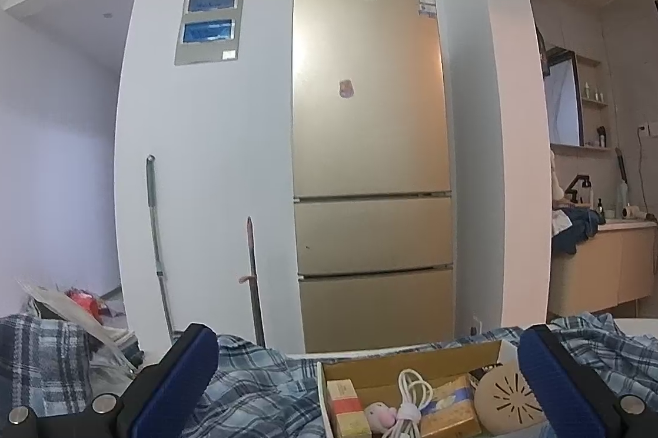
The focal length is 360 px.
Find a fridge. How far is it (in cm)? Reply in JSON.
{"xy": [374, 210], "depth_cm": 114.0}
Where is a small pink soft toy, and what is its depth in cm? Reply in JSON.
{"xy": [380, 415], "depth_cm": 30.0}
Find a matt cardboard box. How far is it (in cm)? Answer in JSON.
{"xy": [374, 378], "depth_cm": 39.6}
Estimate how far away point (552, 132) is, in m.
1.922
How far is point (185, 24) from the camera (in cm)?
143.3
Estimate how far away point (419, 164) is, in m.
1.159
